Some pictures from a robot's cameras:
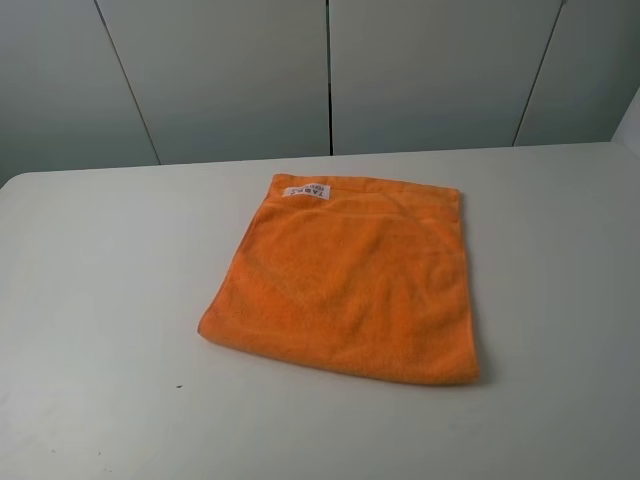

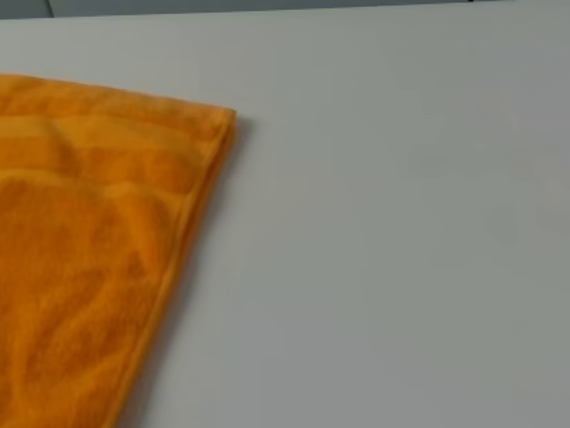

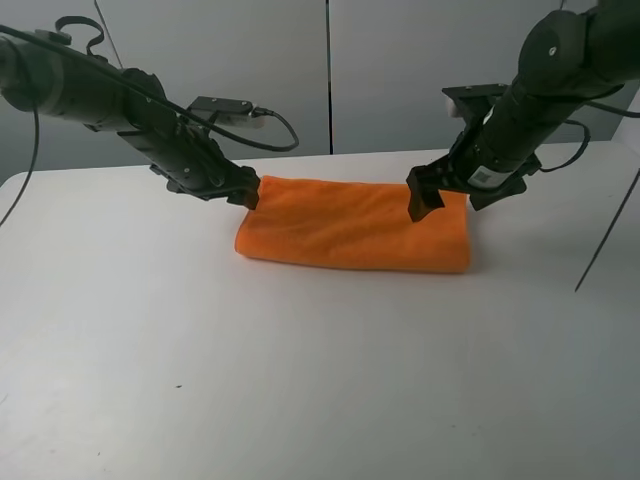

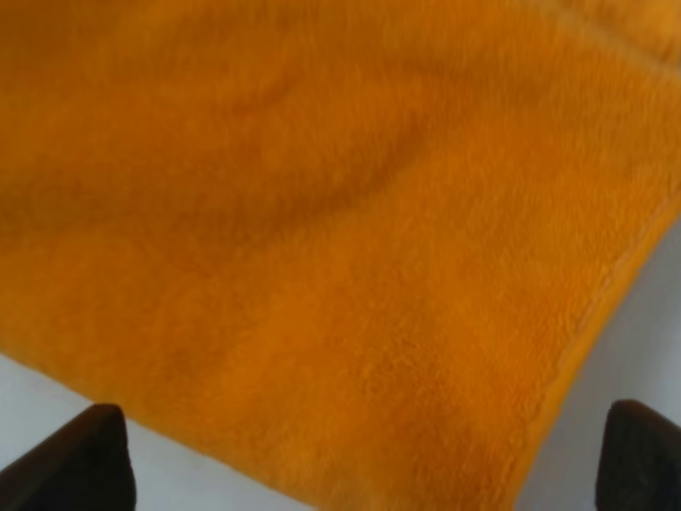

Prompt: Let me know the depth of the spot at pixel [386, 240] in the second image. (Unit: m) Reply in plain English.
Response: It's 0.487 m away.

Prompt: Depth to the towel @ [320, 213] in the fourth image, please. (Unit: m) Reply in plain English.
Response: 0.190 m, roughly.

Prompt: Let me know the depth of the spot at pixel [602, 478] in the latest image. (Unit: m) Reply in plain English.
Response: About 0.117 m from the camera.

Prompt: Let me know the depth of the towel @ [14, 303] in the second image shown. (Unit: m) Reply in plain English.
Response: I'd say 0.462 m.

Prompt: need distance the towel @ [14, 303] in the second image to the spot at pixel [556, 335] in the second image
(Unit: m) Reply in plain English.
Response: Somewhere around 0.290 m.

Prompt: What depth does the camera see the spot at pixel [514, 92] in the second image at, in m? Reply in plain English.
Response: Maybe 0.572 m.

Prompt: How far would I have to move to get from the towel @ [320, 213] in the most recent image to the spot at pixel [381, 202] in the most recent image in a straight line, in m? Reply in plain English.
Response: Close to 0.018 m.

